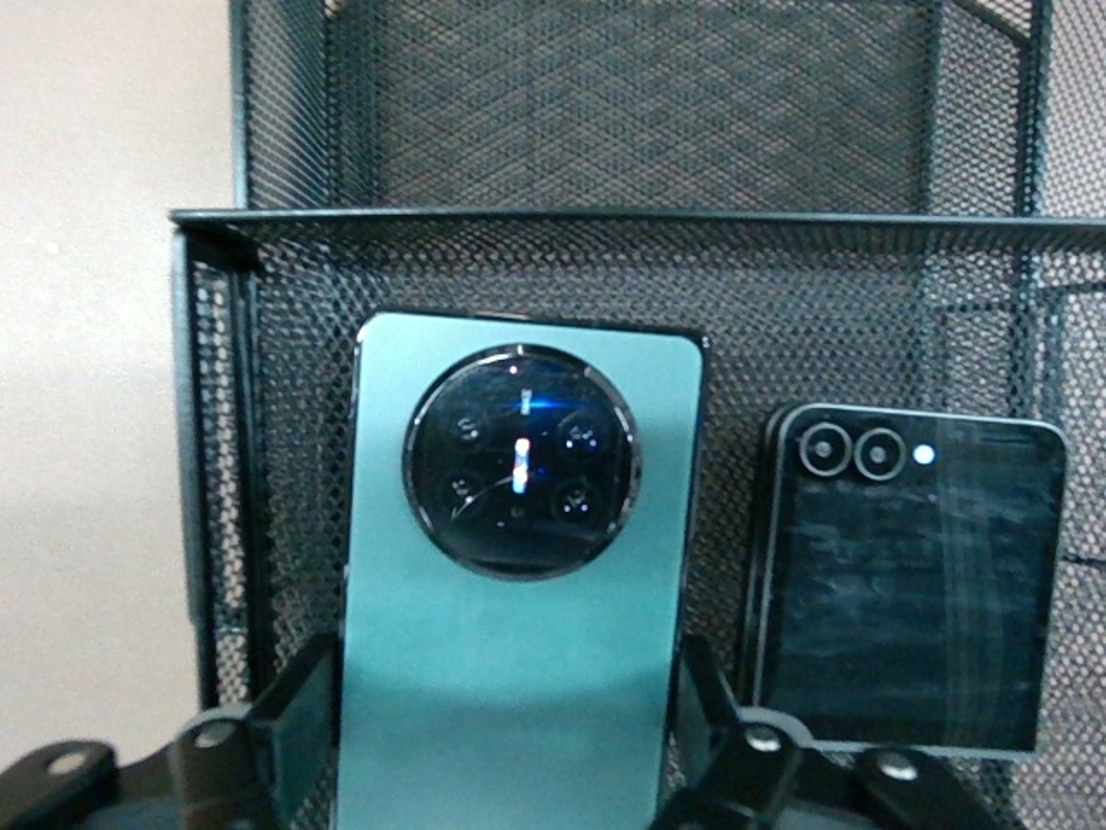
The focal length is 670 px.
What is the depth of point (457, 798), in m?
0.139
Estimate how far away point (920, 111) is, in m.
0.288
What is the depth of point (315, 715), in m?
0.135
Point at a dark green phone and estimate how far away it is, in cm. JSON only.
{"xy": [517, 623], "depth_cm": 13.7}
